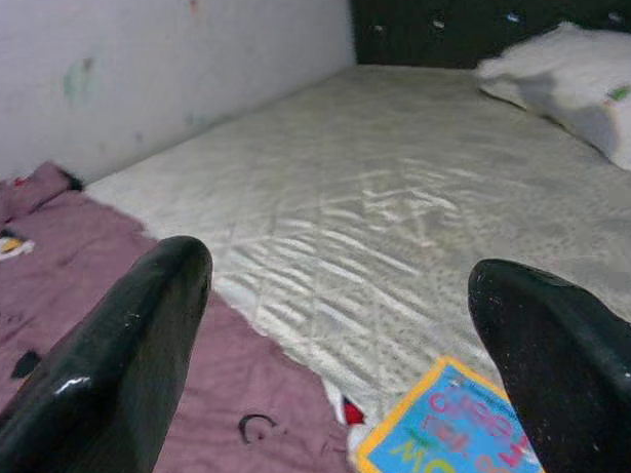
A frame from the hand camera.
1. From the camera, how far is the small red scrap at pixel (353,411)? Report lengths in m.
0.468 metres
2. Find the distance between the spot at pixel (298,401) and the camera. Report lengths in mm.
469 millimetres
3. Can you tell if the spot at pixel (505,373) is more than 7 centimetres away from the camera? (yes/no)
yes
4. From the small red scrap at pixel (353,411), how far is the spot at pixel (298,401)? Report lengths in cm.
6.3 centimetres
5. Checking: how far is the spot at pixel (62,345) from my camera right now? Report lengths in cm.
6.2 centimetres
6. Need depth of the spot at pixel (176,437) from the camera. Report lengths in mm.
458 millimetres
